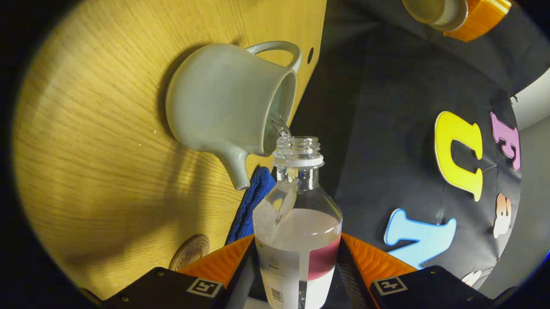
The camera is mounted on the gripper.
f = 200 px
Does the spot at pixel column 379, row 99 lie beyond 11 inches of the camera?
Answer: yes
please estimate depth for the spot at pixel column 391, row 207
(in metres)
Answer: 0.397 metres
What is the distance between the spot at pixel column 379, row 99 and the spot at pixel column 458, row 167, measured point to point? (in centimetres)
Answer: 35.7 centimetres
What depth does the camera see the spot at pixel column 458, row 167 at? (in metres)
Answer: 0.378 metres
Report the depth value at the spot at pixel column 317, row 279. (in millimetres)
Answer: 100 millimetres
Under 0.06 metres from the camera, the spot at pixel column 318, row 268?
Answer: no
